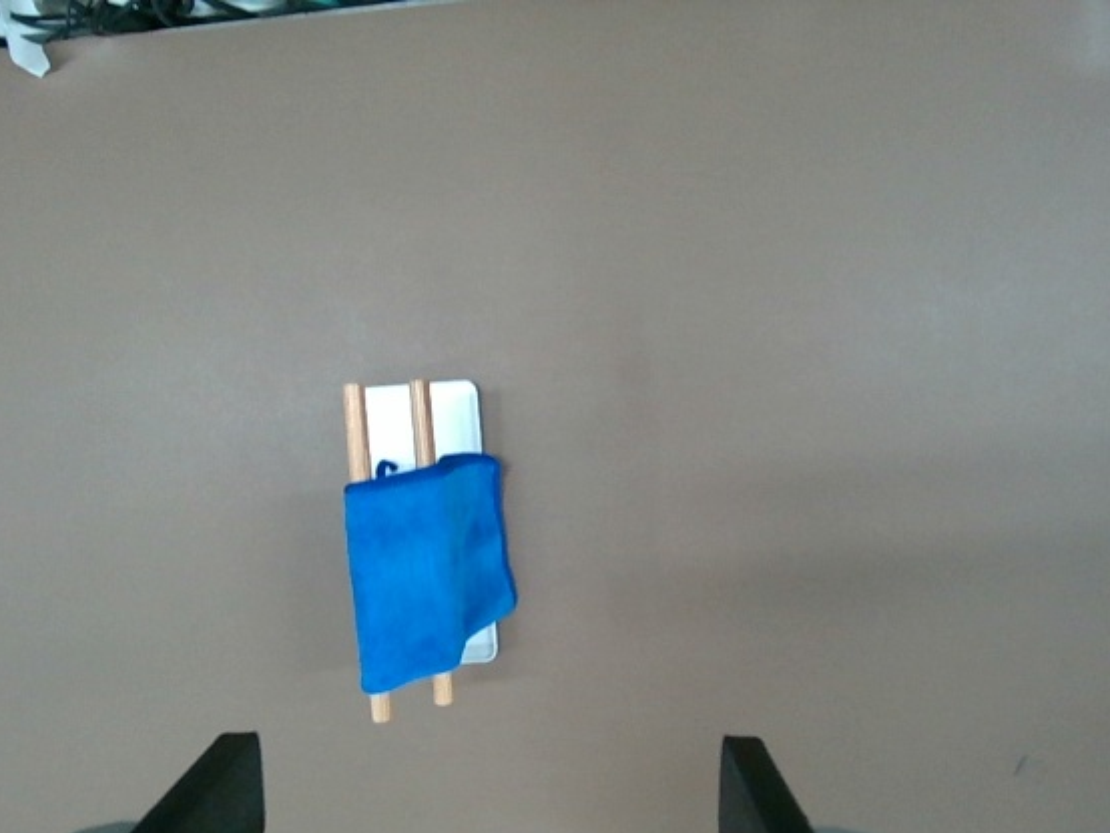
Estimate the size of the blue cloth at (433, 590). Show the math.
Physical size ≈ 14.7 cm
Endpoints: (421, 470), (442, 670)
Apparent size = √((442 - 421)² + (670 - 470)²) = 201 px
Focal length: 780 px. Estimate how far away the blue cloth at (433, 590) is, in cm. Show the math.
Distance = focal length · physical size / apparent size = 780 · 14.7 / 201 = 57.0 cm
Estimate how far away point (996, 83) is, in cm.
62.7
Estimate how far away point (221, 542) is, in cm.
68.0
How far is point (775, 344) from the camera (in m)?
0.649
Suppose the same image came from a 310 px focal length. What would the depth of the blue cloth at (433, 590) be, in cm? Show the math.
Distance = focal length · physical size / apparent size = 310 · 14.7 / 201 = 22.7 cm
